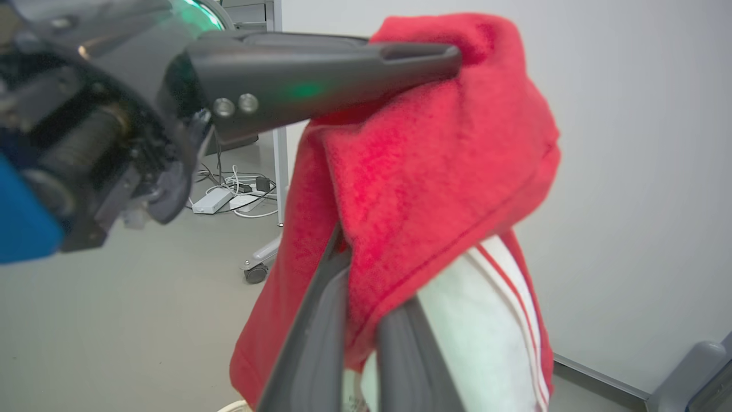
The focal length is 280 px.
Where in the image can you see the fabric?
[412, 189]

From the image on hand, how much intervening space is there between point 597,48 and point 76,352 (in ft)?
3.757

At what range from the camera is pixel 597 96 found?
1.331 ft

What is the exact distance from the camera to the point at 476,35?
0.286 ft

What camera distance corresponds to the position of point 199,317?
0.697 m

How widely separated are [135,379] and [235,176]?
0.985m

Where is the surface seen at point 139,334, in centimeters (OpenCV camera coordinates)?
(-53.3, 31.2, 64.1)

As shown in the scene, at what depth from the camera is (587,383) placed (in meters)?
0.596

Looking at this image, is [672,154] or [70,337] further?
[70,337]

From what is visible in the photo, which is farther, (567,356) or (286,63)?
(567,356)

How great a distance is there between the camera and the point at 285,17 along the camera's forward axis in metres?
0.660

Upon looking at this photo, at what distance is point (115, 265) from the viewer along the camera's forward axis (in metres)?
0.839

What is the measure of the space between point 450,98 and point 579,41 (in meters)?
0.474

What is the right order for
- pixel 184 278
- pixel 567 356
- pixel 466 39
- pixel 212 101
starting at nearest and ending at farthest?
pixel 212 101 < pixel 466 39 < pixel 567 356 < pixel 184 278

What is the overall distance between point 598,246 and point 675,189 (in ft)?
0.445

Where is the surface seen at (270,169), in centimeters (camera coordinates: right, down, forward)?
(-56.3, -20.4, 167.9)

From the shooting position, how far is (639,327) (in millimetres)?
472

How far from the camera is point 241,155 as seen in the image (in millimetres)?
1891
